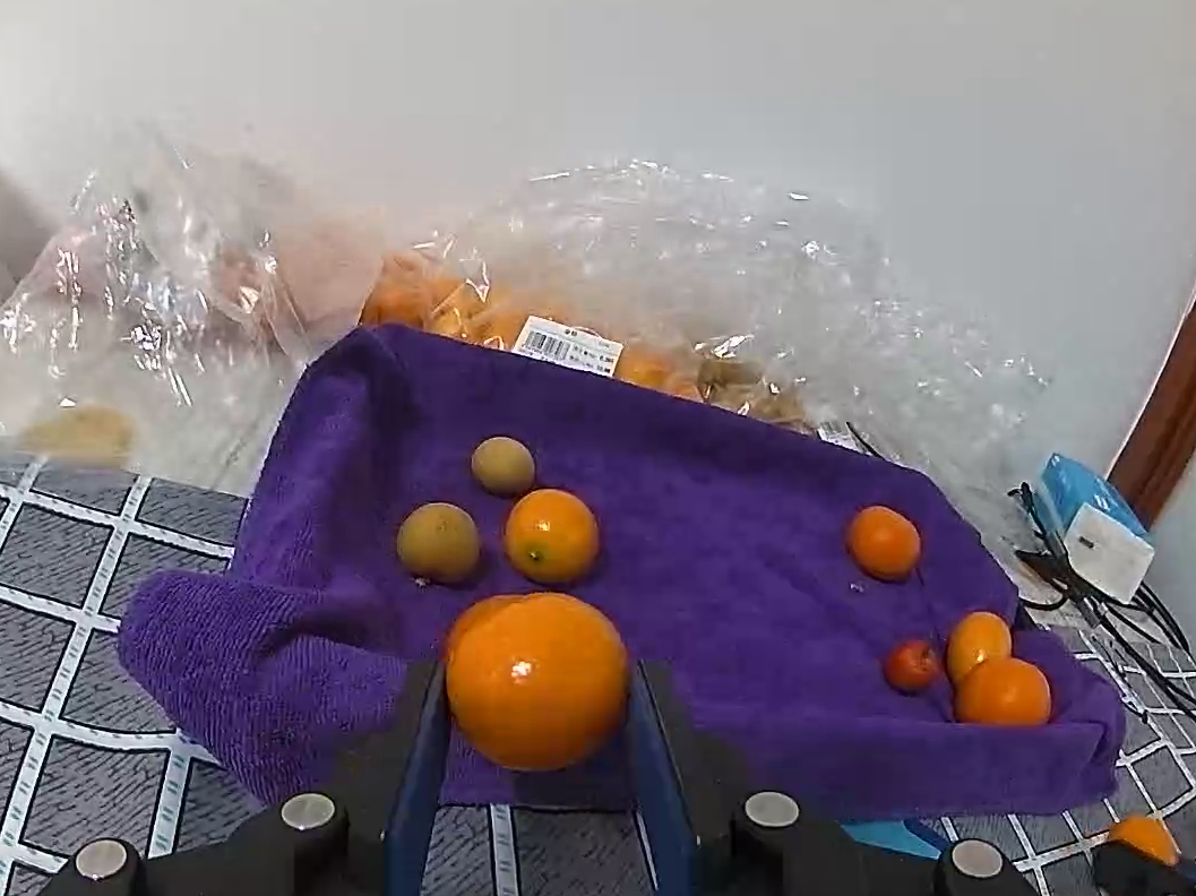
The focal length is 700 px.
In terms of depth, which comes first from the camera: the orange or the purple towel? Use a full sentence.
Looking at the orange and the purple towel, the camera sits closer to the orange.
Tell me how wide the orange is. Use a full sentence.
The true width of the orange is 0.030m.
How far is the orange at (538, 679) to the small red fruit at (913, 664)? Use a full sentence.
As the crow flies, the orange to the small red fruit is 0.211m.
